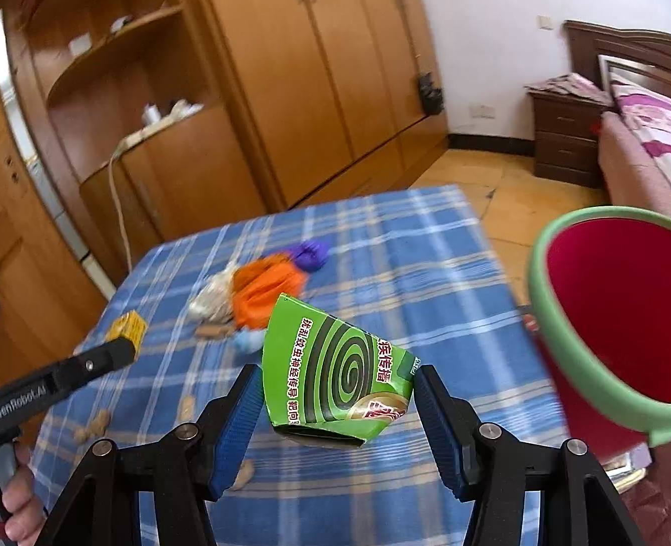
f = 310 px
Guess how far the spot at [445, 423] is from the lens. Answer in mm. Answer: 79 mm
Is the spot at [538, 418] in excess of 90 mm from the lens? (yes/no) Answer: Yes
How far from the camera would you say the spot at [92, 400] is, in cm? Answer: 26.0 cm
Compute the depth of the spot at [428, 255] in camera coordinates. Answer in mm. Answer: 307 mm
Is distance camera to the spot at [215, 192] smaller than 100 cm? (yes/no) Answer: Yes
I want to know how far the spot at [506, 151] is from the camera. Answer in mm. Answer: 1783 mm
